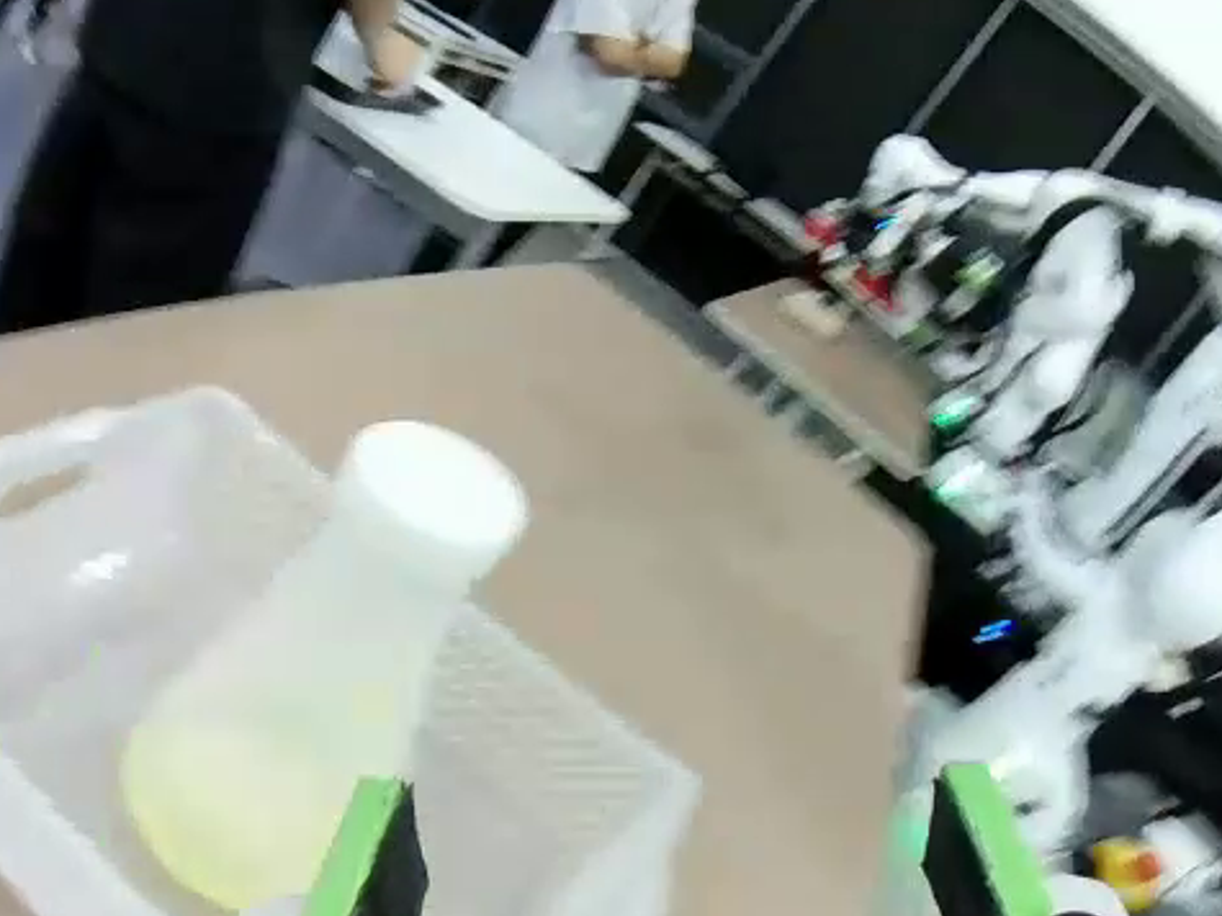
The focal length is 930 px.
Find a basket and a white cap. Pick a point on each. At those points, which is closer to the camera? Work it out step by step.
Basket: at (45, 580), depth ≈ 32.0 cm
White cap: at (420, 485), depth ≈ 24.7 cm
Comparison: 24.7 < 32.0
Answer: white cap
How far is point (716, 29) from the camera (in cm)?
387.5
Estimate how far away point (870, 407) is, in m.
2.10
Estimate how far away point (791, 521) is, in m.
0.92
